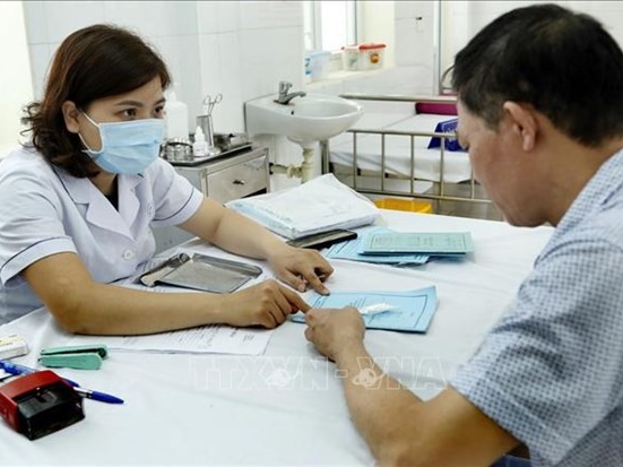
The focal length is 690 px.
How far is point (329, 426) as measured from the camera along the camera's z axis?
2.93ft

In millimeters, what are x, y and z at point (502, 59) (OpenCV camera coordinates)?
(216, -197, 780)

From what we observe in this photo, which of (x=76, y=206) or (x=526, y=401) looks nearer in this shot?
(x=526, y=401)

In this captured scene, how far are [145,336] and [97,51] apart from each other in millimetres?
561

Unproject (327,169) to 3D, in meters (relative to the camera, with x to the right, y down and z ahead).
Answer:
(0.08, -0.33, 3.59)

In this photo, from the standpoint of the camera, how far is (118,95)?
4.47 feet

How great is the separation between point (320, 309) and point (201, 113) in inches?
69.9

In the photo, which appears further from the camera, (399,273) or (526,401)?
(399,273)

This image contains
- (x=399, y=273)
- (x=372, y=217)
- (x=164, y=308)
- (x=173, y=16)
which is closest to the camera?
(x=164, y=308)

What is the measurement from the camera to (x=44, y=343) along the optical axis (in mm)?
1149

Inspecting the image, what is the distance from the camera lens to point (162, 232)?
229 centimetres

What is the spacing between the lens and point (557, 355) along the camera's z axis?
71cm

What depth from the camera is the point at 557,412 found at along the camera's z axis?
715 millimetres

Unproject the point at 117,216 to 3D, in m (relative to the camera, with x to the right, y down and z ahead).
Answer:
(-0.40, -0.03, 1.43)

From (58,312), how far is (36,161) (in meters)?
0.34

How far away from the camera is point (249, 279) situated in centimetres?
142

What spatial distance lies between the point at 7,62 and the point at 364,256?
1.48 m

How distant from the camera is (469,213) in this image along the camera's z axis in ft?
12.1

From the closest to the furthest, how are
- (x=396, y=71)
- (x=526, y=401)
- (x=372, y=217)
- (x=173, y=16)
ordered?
(x=526, y=401) → (x=372, y=217) → (x=173, y=16) → (x=396, y=71)

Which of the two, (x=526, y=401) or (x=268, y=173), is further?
(x=268, y=173)

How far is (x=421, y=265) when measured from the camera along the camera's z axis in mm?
1447

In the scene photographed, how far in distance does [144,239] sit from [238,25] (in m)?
1.68

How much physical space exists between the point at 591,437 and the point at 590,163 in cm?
31
